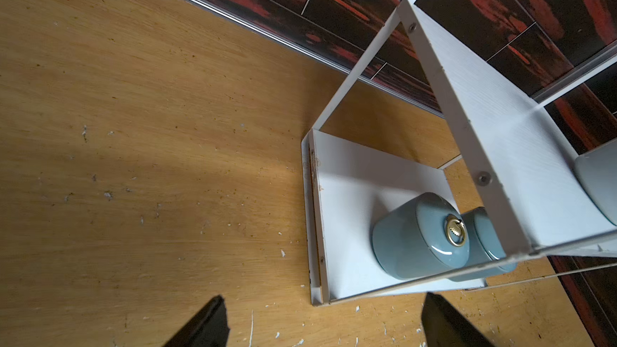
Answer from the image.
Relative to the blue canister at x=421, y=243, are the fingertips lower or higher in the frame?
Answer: Lower
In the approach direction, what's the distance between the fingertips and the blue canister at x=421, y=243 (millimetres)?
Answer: 109 mm
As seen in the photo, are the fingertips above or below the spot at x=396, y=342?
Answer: Above
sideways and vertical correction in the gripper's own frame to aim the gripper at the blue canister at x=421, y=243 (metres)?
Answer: Right by 0.093 m, then down by 0.069 m
